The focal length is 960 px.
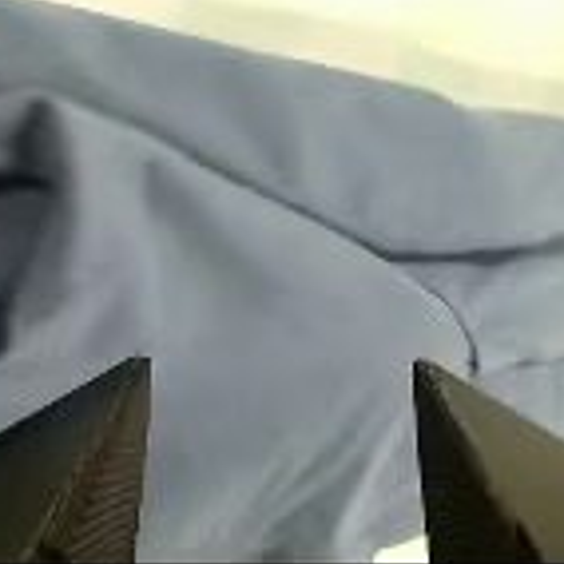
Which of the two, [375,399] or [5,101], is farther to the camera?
[375,399]

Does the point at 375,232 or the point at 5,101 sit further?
the point at 375,232

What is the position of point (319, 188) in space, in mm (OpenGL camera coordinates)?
(11, 27, -274)

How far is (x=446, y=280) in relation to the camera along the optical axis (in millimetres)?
329

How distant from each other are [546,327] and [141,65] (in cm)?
22.2

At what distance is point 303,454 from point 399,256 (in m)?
0.071

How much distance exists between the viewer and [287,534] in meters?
0.321

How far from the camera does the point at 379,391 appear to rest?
1.069 feet

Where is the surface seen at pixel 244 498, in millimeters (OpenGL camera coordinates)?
(-12, -67, -300)

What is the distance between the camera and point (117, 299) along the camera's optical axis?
0.242m

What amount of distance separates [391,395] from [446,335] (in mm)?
30

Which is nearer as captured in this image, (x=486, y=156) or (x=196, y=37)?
(x=196, y=37)

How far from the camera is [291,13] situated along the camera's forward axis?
241 mm

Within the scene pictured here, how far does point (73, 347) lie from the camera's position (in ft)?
0.782

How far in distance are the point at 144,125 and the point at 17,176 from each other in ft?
0.112

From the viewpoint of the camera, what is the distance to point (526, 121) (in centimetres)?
32.3

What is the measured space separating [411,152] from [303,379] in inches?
3.05

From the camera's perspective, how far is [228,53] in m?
0.234

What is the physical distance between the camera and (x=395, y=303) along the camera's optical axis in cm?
31.4

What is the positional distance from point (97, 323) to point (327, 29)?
9.7 centimetres

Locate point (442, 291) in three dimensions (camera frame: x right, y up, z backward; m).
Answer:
(0.056, -0.003, -0.330)
